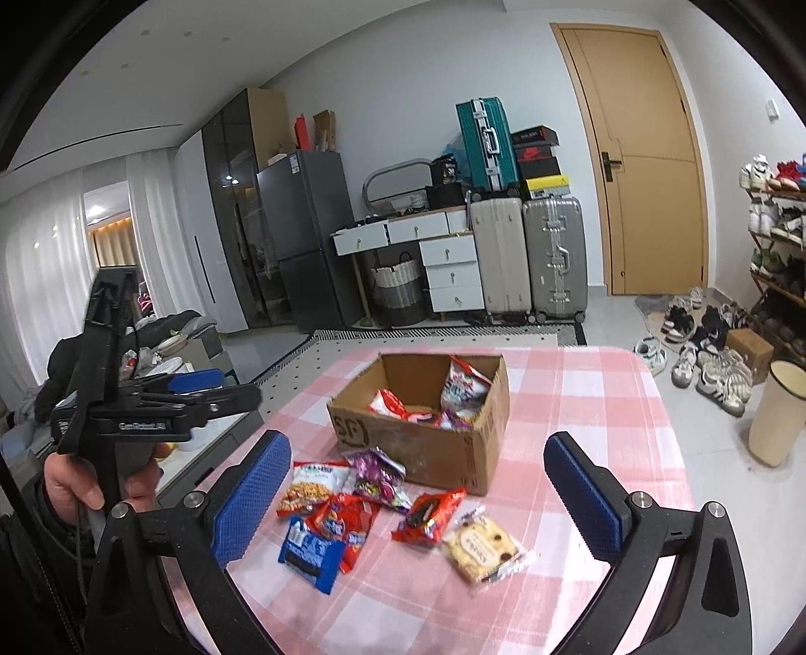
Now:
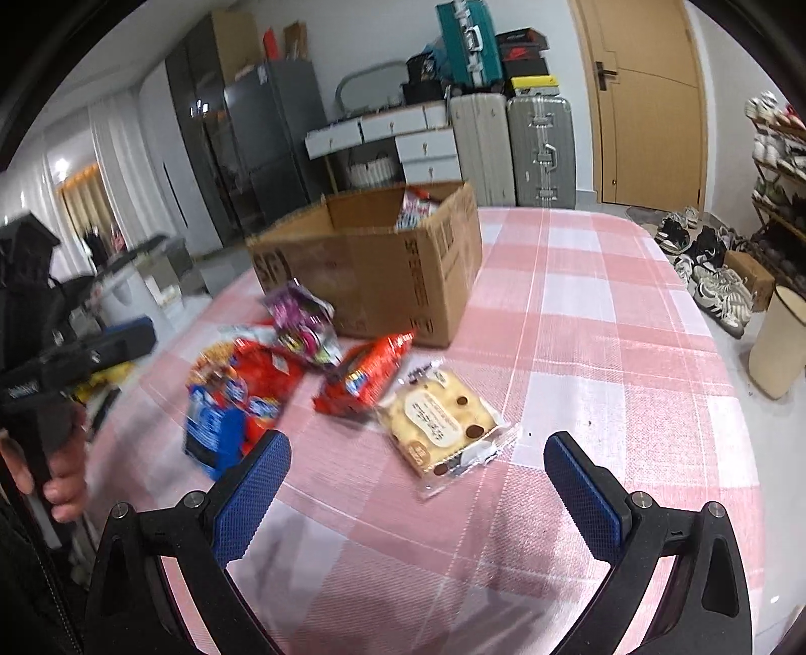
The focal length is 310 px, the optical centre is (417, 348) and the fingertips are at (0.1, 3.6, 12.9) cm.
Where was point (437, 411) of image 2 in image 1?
[482, 544]
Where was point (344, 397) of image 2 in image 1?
[422, 537]
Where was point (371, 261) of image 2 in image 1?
[437, 443]
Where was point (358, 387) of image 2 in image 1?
[431, 531]
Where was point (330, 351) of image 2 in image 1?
[400, 497]
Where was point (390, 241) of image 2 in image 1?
[453, 435]
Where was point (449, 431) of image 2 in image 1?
[490, 556]
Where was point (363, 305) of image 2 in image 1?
[426, 467]
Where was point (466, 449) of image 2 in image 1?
[501, 566]
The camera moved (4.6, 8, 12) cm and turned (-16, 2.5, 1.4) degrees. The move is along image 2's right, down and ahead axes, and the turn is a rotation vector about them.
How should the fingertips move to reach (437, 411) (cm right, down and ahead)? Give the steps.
Match in image 1: (482, 544)
Lens distortion: too large to triangulate
Depth by eye ≈ 20.9 cm
Right of the camera = (x - centre x) × depth / focal length = (437 - 417) × 20.9 / 310 = 1.3 cm
Down from the camera = (y - centre y) × depth / focal length = (411 - 348) × 20.9 / 310 = 4.2 cm
From the fingertips = (right, down, depth) - fingertips = (1.3, 4.2, 20.9) - (0.1, 3.6, 12.9) = (1.2, 0.6, 8.0) cm
Between the fingers? no
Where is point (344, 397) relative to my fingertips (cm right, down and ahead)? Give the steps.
Match in image 1: (422, 537)
Lens distortion: large, but it has little effect on this depth
With the camera's turn undone = (422, 537) rotated by (16, -2.5, -1.4) degrees = (412, 433)
Disparity in x = 412 - 344 = 68 px
Pixels from centre = 412 - 417 = -5 px
Depth = (focal length × move right - pixels from centre × move ahead) / disparity = (310 × 4.6 - (-5) × 12) / 68 = (1426 - (-60)) / 68 = 1486 / 68 = 21.9 cm
Right of the camera = (x - centre x) × depth / focal length = (344 - 417) × 21.9 / 310 = -5.2 cm
Down from the camera = (y - centre y) × depth / focal length = (397 - 348) × 21.9 / 310 = 3.5 cm
From the fingertips = (right, down, depth) - fingertips = (-5.2, 3.5, 21.9) - (0.1, 3.6, 12.9) = (-5.3, -0.1, 9.0) cm
Between the fingers? no
